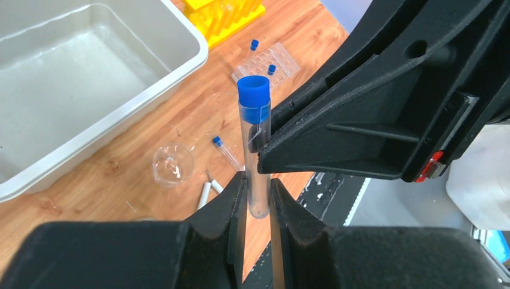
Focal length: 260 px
Sorting the image centre and the white bin @ (96, 54) by x ascending, which comes first, the object or the centre?
Options: the object | the centre

the object

If someone accidentally deleted half the image and the part of the white bin @ (96, 54) survived, which half went, right or left?
Options: left | right

right

